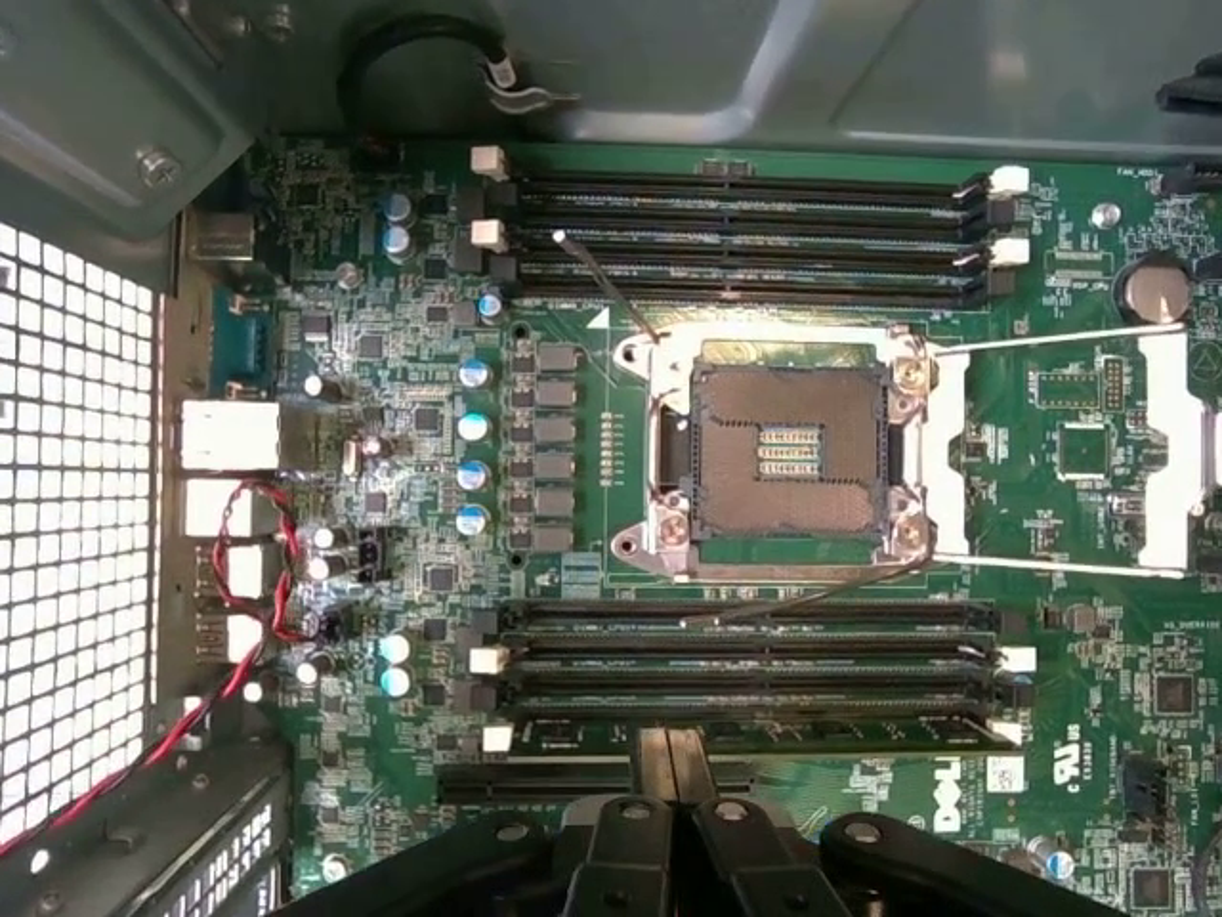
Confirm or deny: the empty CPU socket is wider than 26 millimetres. yes
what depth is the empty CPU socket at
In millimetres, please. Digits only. 224
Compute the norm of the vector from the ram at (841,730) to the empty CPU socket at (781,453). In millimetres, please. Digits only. 80
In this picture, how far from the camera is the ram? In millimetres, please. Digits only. 208
